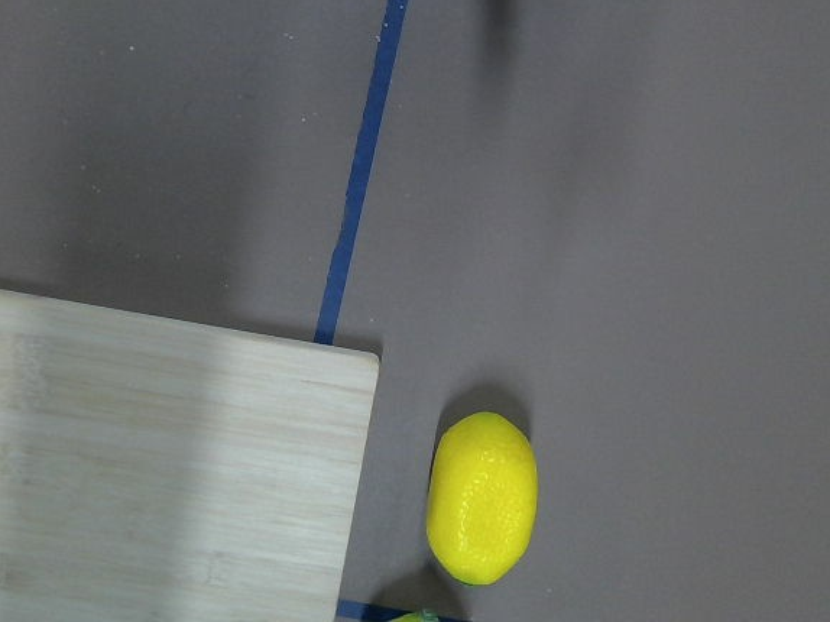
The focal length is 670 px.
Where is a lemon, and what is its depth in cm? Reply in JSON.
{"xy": [483, 473], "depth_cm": 32.3}
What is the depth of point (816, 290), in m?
0.37
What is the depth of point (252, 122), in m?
0.34
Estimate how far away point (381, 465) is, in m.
0.36
